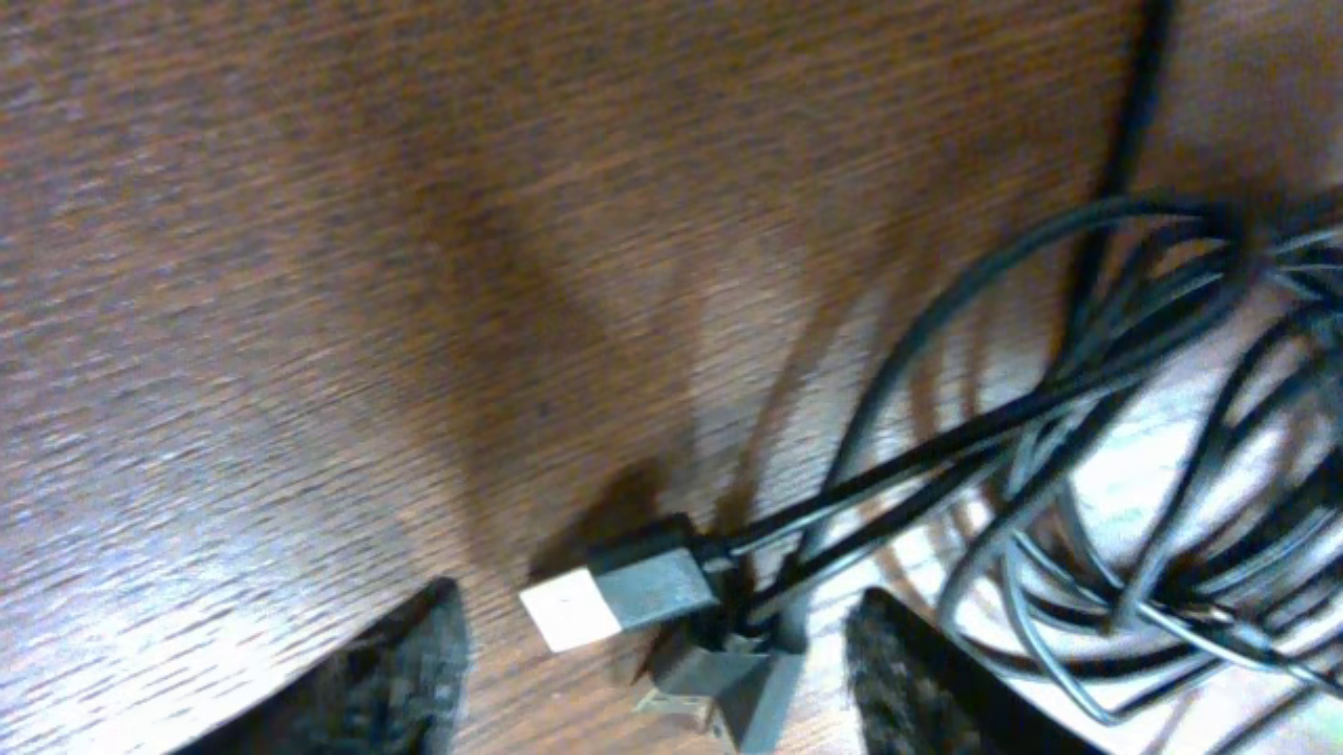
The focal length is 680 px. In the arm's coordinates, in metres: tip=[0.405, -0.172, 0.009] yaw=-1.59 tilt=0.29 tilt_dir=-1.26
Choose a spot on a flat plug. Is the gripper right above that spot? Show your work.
Flat plug: at (609, 600)
Spot straight below the gripper: (653, 584)
Offset right in the picture ≈ -0.006 m
Offset up in the picture ≈ -0.004 m
Picture right, in the arm's axes = (cos(yaw), sin(yaw)) = (cos(-1.59), sin(-1.59)) = (-0.019, -1.000)
Picture up, in the arm's axes = (-sin(yaw), cos(yaw)) = (1.000, -0.019)
Move = offset right × picture right + offset up × picture up = -0.006 × (-0.019, -1.000) + (-0.004) × (1.000, -0.019) = (-0.004, 0.006) m
Target = tip + move = (0.405, -0.172) + (-0.004, 0.006) = (0.401, -0.166) m
Length of the move = √((-0.004)² + 0.006²) = 0.007 m
Lined up (within 0.02 m)? 0.007 < 0.02, so yes
